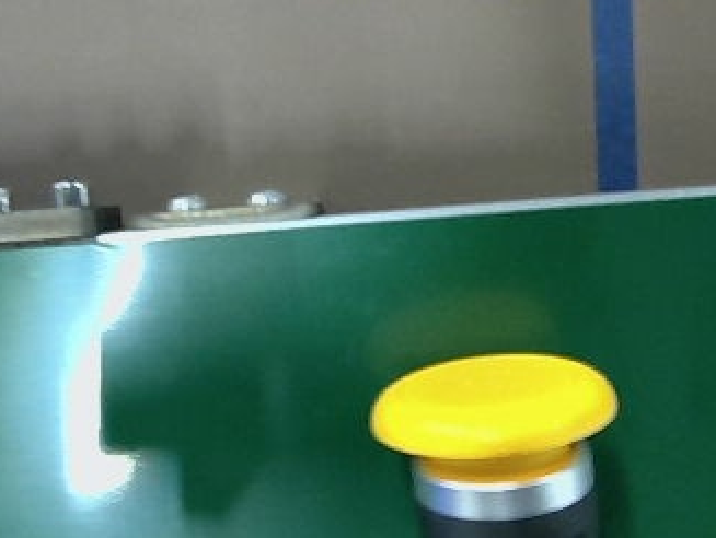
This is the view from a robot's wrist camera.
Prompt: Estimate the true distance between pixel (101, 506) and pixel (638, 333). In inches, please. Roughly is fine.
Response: Estimated: 4 in.

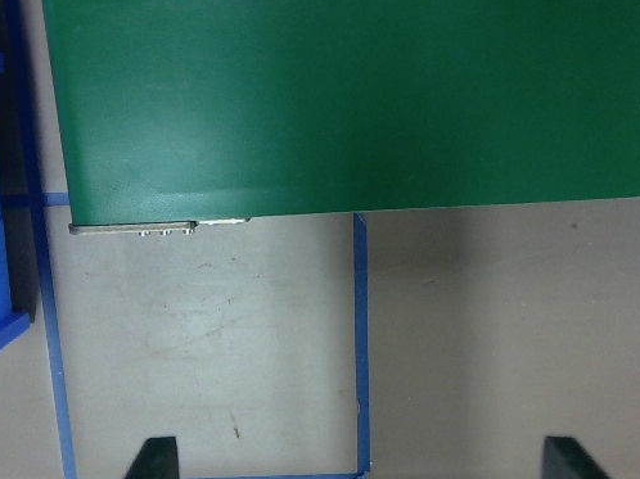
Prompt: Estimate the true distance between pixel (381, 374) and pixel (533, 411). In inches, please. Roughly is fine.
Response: Estimated: 5 in.

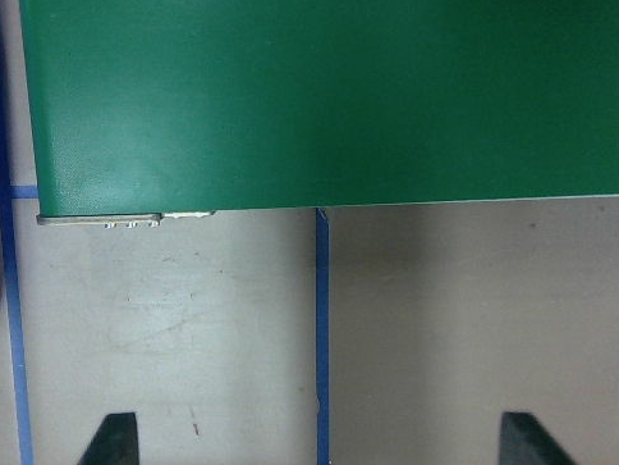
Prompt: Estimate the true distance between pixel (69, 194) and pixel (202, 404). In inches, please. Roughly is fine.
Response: Estimated: 8 in.

